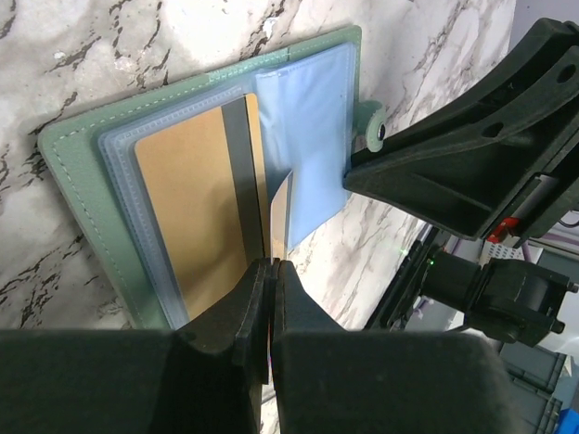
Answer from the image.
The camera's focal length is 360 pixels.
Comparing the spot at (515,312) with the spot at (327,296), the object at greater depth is the spot at (515,312).
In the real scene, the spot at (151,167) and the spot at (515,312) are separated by 390mm, point to point.
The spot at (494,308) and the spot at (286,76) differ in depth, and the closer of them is the spot at (286,76).
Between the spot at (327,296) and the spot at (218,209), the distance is 160mm.
